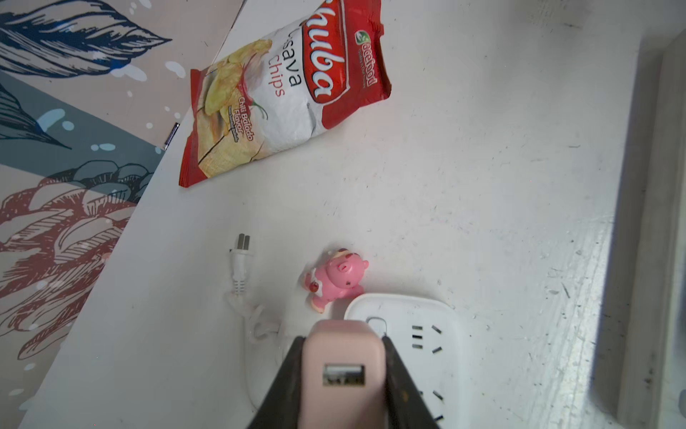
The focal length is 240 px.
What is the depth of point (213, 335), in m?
0.266
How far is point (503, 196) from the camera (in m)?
0.224
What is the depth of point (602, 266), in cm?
19.2
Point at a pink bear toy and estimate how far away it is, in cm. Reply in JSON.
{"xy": [332, 280], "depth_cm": 21.8}
